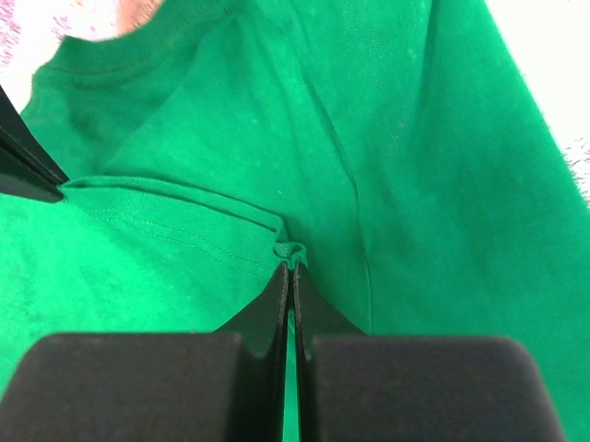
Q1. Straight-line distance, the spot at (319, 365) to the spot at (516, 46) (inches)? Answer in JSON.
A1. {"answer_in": 5.8}

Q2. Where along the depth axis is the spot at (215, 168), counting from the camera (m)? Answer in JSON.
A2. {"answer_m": 0.175}

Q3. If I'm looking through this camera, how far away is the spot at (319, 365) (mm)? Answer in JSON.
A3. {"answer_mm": 33}

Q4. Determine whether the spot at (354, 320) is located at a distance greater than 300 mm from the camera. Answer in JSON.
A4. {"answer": false}

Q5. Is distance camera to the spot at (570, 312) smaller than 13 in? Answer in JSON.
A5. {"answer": true}

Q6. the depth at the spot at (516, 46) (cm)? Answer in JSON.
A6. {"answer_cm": 13.1}

